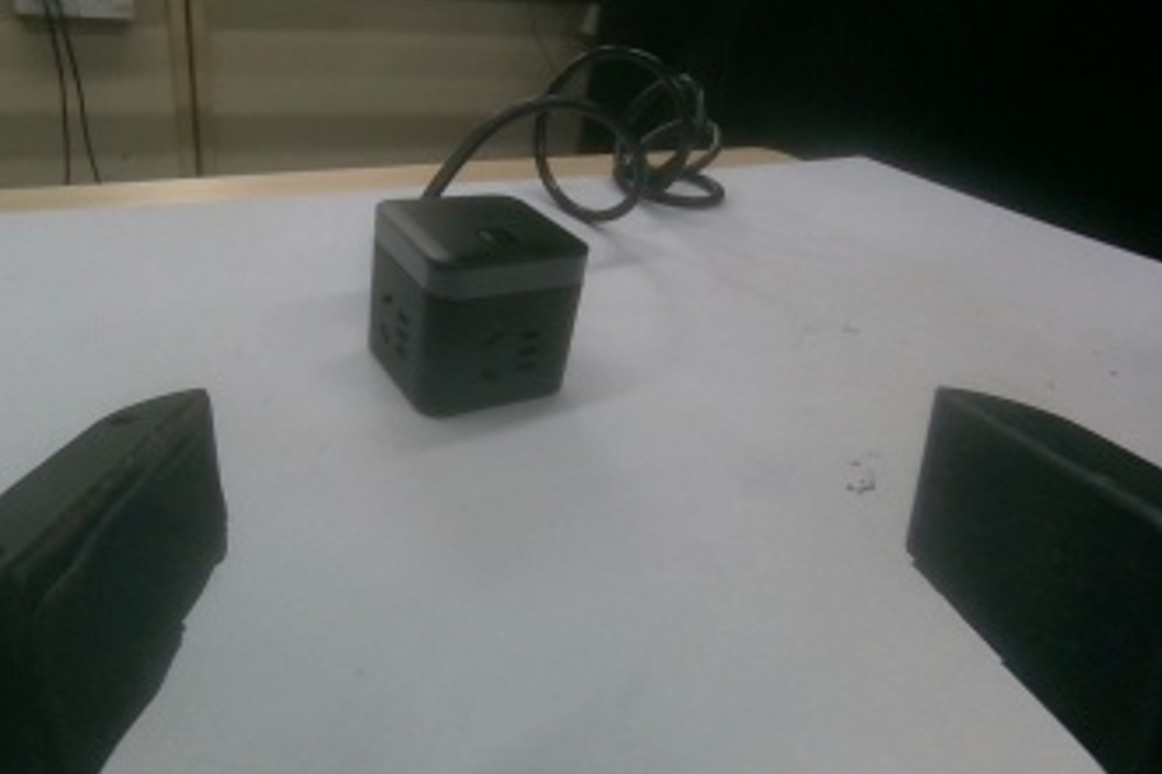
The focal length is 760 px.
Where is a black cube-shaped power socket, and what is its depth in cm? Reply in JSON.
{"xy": [477, 260], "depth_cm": 23.5}
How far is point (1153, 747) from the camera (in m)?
0.063
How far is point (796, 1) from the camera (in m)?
1.190
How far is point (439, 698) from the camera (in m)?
0.169
